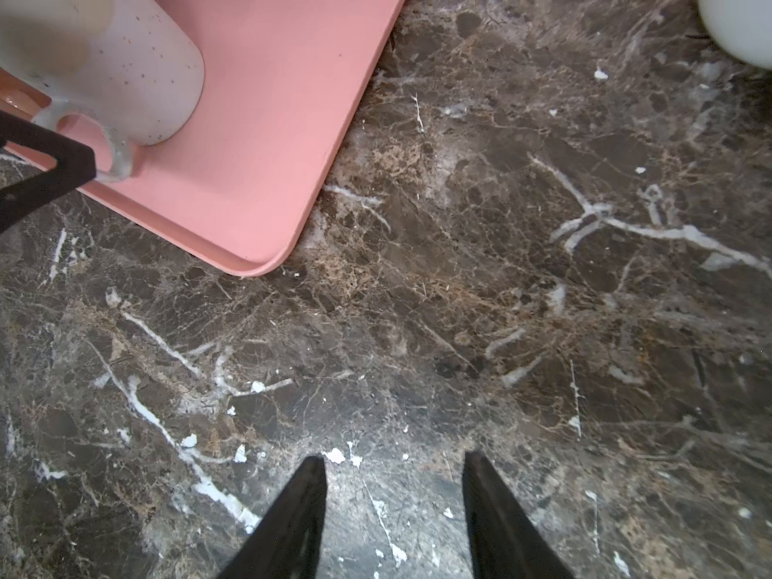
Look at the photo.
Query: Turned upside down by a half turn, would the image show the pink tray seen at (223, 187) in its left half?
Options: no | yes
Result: no
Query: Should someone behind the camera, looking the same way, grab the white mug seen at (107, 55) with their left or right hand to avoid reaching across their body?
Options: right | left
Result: left
